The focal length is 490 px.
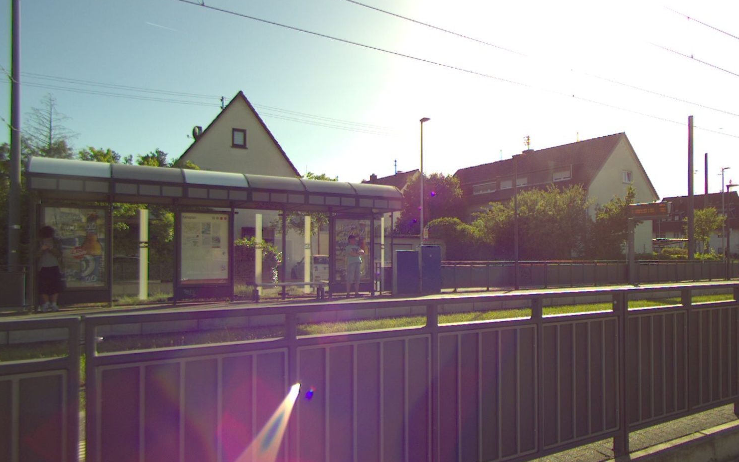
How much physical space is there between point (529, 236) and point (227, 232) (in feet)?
76.7

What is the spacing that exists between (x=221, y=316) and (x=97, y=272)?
3588 mm

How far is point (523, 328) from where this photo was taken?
912 cm

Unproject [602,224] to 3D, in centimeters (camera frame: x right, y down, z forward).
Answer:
(1635, -39, 3387)

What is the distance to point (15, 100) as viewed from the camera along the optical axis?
1879 cm

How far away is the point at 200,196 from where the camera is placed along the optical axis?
42.0 feet

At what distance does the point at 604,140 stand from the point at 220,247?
131 ft

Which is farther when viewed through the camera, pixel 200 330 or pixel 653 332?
pixel 200 330

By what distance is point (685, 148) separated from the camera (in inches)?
1334

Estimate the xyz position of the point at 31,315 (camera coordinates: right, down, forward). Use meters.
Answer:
(-5.78, 1.41, 8.74)

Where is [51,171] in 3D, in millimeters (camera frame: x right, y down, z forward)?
(-6072, -1077, 9818)

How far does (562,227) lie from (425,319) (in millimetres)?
24891

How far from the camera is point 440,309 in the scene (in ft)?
38.3

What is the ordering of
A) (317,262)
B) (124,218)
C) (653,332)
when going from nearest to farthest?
(653,332), (124,218), (317,262)

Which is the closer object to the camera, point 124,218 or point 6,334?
point 6,334

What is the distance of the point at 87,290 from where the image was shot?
11.5 metres

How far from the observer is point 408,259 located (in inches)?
598

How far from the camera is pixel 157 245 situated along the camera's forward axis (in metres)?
20.8

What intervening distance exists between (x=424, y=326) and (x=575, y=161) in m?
39.5

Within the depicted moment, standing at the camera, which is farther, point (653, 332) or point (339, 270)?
point (339, 270)

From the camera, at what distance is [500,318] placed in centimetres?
994

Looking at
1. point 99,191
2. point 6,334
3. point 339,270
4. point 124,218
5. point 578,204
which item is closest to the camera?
point 6,334

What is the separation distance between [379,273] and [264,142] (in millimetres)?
16457
